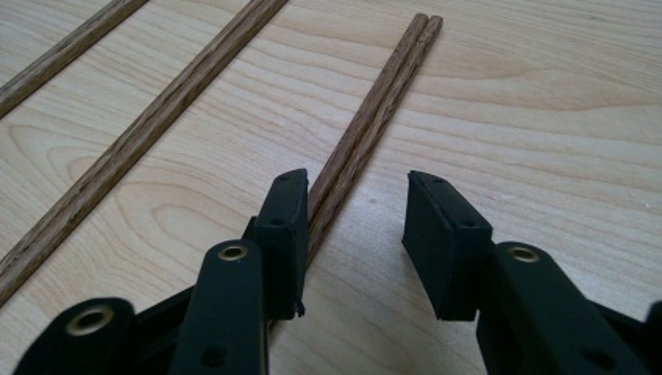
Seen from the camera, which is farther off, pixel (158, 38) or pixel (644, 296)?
Pixel (158, 38).
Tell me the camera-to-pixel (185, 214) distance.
12.6 centimetres.
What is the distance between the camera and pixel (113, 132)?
15.1 centimetres.
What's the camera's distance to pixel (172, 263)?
11.7 centimetres.
